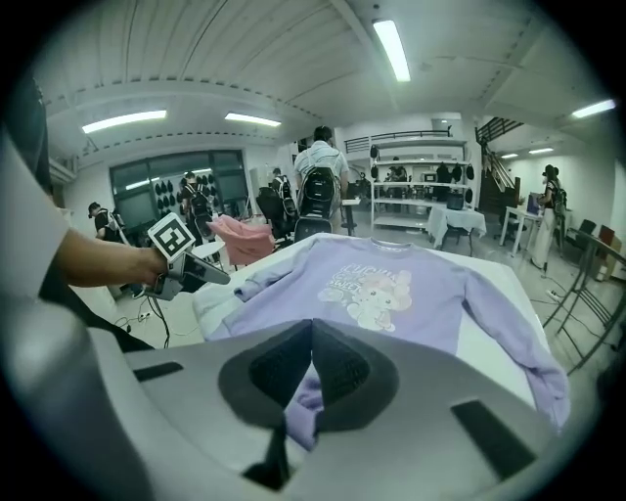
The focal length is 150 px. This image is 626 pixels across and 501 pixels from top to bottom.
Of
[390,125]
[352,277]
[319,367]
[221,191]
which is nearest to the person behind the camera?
[319,367]

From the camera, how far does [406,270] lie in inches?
13.47

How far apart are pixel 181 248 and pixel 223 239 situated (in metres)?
1.461

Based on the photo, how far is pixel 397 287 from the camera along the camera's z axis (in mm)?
299

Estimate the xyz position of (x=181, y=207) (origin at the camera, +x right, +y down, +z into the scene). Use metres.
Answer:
(-3.243, -1.009, 2.899)

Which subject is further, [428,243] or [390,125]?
[390,125]

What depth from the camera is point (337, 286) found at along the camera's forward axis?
0.341m

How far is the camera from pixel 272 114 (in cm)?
249.8

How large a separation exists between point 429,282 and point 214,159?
497.8 cm

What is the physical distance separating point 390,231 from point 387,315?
313.1 centimetres

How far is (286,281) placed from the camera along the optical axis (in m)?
0.380

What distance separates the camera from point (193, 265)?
0.834ft

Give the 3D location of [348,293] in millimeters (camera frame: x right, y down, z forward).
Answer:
(81, 98, 311)

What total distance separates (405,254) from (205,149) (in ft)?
15.812

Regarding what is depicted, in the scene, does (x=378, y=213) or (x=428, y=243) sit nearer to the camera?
(x=428, y=243)

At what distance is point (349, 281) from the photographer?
0.349m

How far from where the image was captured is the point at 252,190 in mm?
4114
